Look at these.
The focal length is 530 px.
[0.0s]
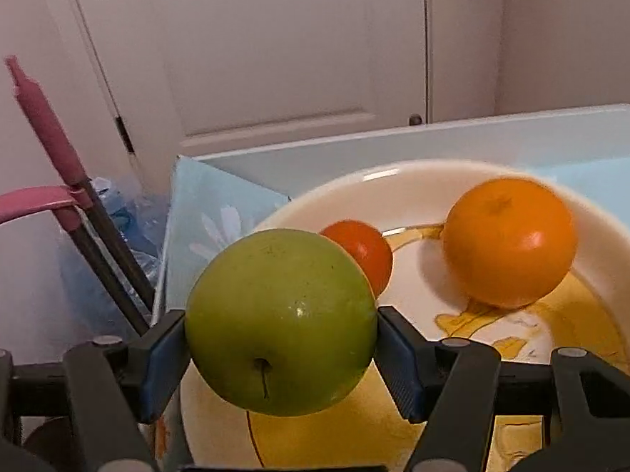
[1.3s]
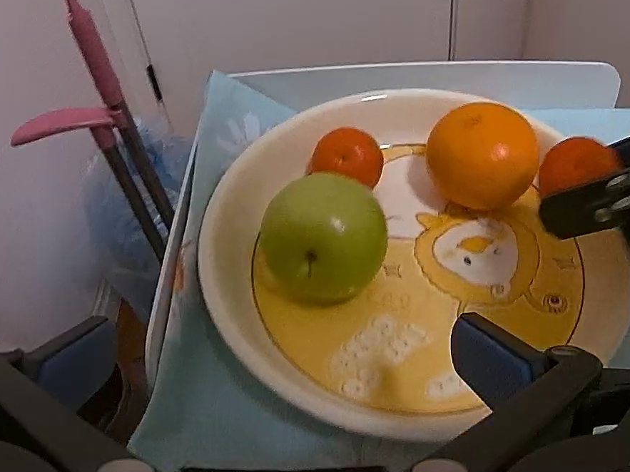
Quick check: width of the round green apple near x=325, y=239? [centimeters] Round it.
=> 5 cm.
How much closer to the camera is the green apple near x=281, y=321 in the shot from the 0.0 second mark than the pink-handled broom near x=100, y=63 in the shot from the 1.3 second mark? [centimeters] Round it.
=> 29 cm.
